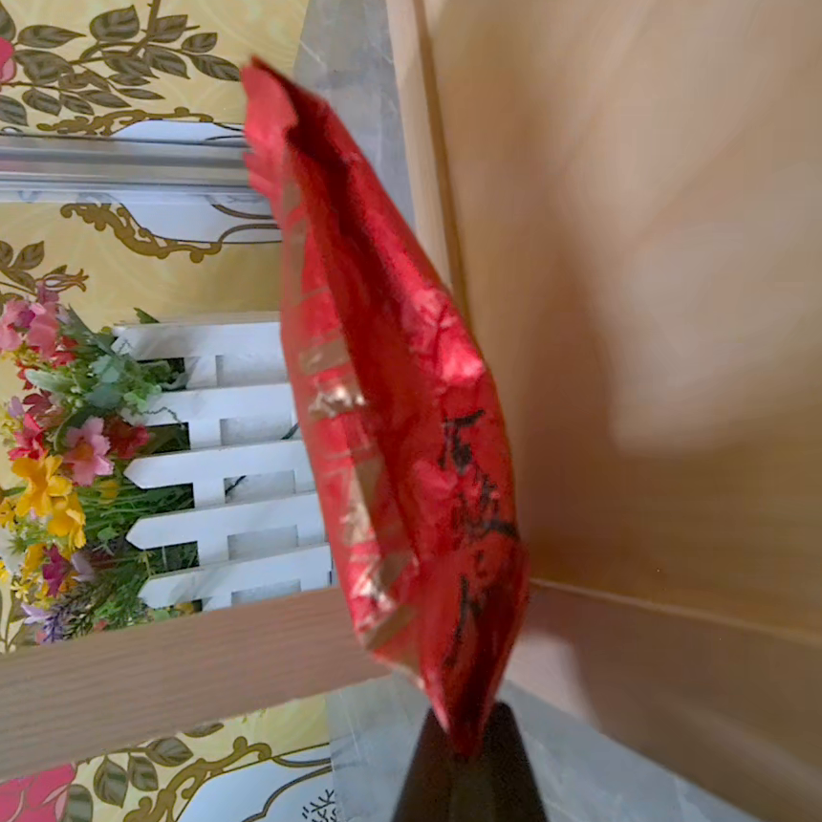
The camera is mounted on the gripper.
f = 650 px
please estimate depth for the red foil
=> 9.4 centimetres or so.
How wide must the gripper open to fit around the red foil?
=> Around 2.9 centimetres across.
